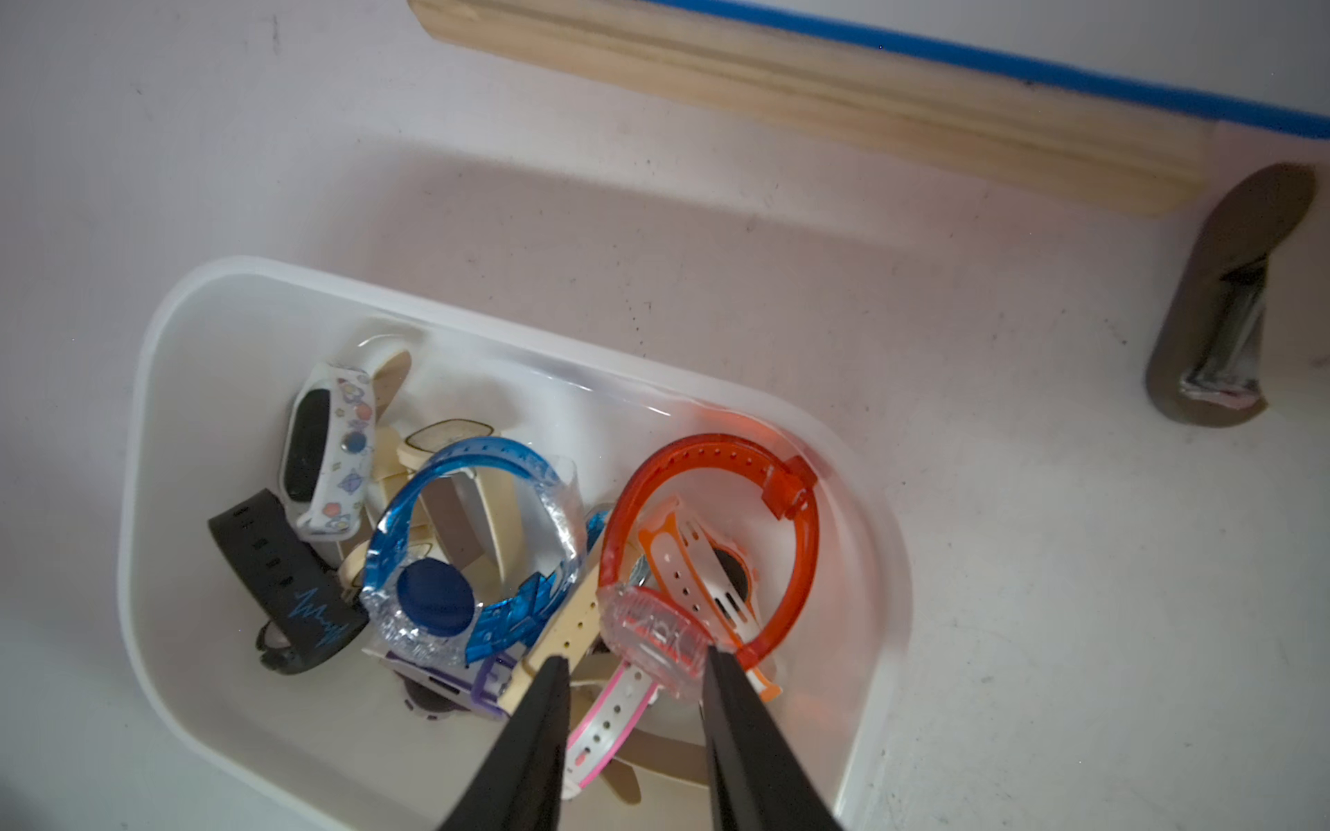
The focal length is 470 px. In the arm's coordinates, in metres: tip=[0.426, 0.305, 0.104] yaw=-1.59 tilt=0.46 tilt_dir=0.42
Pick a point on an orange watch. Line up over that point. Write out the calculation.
Orange watch: at (648, 629)
Going straight down, the gripper lands at: (681, 585)
Offset right in the image ~ -0.009 m
Offset up in the image ~ -0.010 m
Image right, in the arm's axes = (cos(yaw), sin(yaw)) = (cos(-1.59), sin(-1.59)) = (-0.019, -1.000)
Image up, in the arm's axes = (-sin(yaw), cos(yaw)) = (1.000, -0.019)
Move = offset right * image right + offset up * image up = -0.009 * (-0.019, -1.000) + (-0.010) * (1.000, -0.019) = (-0.010, 0.009) m
Goal = tip + move = (0.426, 0.305) + (-0.010, 0.009) = (0.416, 0.314) m
Distance to move = sqrt((-0.010)**2 + 0.009**2) = 0.013 m
Already lined up (within 0.02 m)? 0.013 < 0.02, so yes
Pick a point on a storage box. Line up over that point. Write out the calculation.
Storage box: at (208, 375)
Going straight down, the gripper lands at: (681, 585)
Offset right in the image ~ -0.187 m
Offset up in the image ~ 0.059 m
Image right, in the arm's axes = (cos(yaw), sin(yaw)) = (cos(-1.59), sin(-1.59)) = (-0.019, -1.000)
Image up, in the arm's axes = (-sin(yaw), cos(yaw)) = (1.000, -0.019)
Move = offset right * image right + offset up * image up = -0.187 * (-0.019, -1.000) + 0.059 * (1.000, -0.019) = (0.063, 0.186) m
Goal = tip + move = (0.426, 0.305) + (0.063, 0.186) = (0.489, 0.491) m
Distance to move = sqrt(0.063**2 + 0.186**2) = 0.196 m
Already lined up (within 0.02 m)? 0.196 >= 0.02, so no
